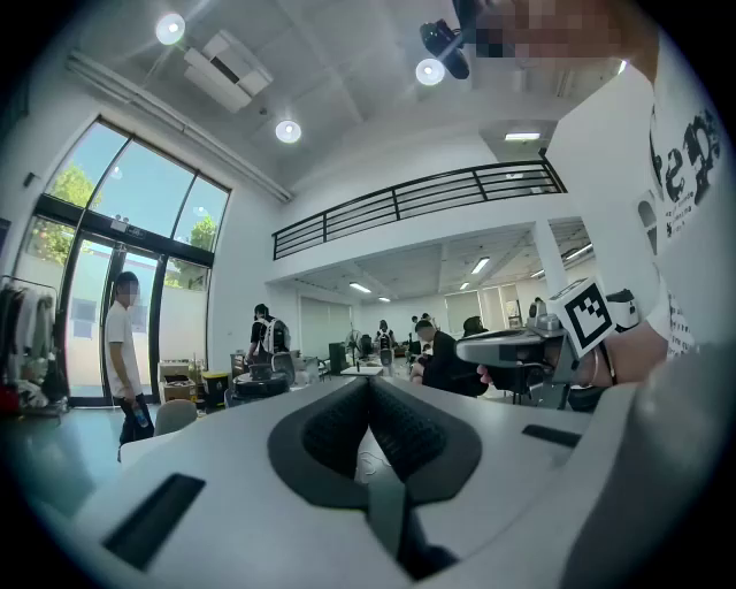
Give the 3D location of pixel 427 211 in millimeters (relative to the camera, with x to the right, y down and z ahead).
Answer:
(1149, -1611, 3067)

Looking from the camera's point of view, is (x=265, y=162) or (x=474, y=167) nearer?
(x=474, y=167)

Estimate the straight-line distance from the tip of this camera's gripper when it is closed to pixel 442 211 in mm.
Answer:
3384

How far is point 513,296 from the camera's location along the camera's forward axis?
6900 mm

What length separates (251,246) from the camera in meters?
3.84

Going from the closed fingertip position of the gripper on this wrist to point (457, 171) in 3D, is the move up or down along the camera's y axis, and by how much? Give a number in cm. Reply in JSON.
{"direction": "up", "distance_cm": 245.1}

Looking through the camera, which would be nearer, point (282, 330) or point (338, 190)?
point (282, 330)

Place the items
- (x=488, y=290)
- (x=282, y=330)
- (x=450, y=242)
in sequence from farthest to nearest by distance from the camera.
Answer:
(x=488, y=290) > (x=450, y=242) > (x=282, y=330)

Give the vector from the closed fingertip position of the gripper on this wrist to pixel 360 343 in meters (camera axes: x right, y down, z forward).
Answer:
(-0.308, 2.015, 7.044)

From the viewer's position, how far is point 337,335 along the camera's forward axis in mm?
6862

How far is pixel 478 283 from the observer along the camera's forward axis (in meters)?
6.65

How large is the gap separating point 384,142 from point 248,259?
4534 millimetres

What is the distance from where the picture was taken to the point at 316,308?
5.99 m

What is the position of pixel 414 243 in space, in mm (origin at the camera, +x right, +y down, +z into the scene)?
(831, -908, 2952)

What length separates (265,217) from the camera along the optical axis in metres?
4.23

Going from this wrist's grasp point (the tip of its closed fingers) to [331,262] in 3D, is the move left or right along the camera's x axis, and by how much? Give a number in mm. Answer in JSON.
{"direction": "left", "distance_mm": 752}

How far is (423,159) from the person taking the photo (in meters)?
3.17

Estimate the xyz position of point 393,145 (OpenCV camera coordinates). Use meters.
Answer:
(0.645, -3.674, 3.482)

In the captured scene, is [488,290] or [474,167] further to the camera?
[488,290]

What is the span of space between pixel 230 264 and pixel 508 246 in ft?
21.91

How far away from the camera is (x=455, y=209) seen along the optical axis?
2.71 meters

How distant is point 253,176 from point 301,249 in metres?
2.44

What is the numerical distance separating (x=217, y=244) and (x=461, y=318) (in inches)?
358.99

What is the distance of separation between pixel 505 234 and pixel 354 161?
3994 millimetres

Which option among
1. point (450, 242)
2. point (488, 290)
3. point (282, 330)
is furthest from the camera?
point (488, 290)

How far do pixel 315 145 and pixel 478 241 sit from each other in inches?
195.36

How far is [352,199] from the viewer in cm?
360.0
